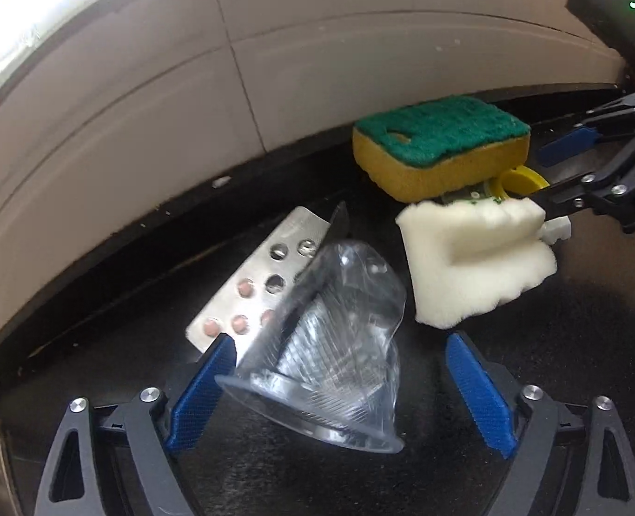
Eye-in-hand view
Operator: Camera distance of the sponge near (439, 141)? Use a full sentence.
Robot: The camera depth at the sponge near (439, 141) is 12.6 centimeters.
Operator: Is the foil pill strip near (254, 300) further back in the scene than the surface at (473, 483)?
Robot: yes
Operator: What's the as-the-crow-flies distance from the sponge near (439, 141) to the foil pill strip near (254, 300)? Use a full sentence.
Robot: From the sponge near (439, 141) to the foil pill strip near (254, 300) it is 12.9 centimeters.
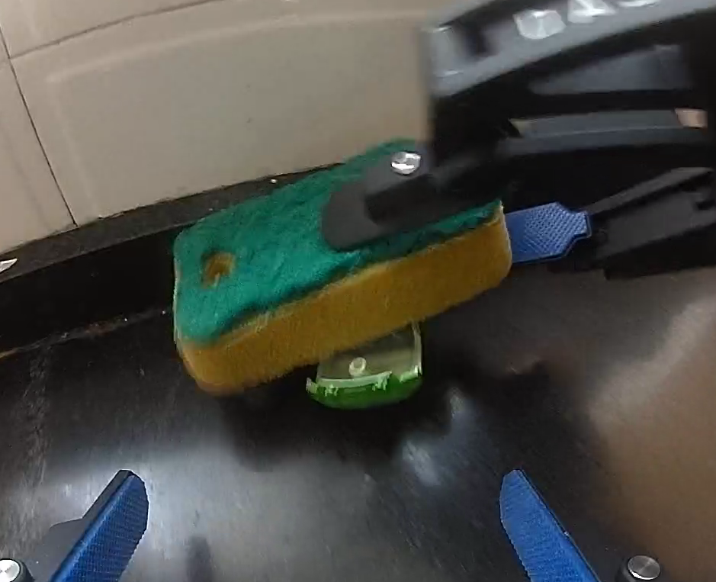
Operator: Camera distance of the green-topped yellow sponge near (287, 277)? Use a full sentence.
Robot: The camera depth at the green-topped yellow sponge near (287, 277) is 12.3 centimeters.
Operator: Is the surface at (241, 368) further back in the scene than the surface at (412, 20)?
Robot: no
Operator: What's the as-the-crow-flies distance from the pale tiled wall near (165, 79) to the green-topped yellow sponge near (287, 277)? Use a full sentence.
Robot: From the pale tiled wall near (165, 79) to the green-topped yellow sponge near (287, 277) it is 8.4 centimeters.
